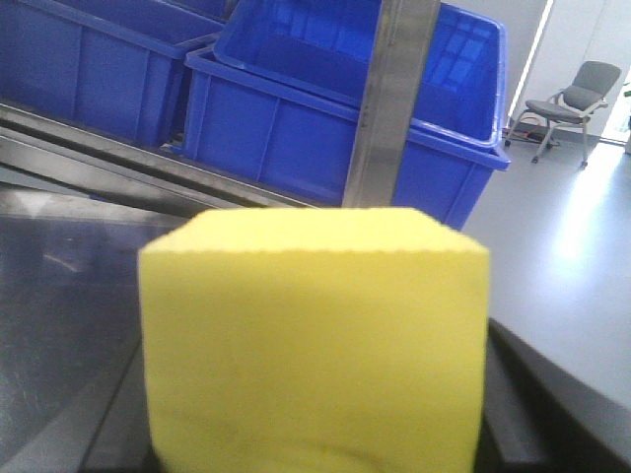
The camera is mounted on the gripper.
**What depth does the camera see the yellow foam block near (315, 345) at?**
~3.1 inches

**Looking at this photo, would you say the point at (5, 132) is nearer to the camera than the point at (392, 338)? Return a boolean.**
false

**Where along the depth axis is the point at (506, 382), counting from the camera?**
~3.7 inches

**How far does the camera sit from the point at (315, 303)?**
~3.0 inches

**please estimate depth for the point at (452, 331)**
~3.1 inches

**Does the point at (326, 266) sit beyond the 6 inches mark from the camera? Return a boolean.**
false

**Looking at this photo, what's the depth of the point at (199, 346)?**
~3.1 inches

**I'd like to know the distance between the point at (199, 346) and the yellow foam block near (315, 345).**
~0.7 inches

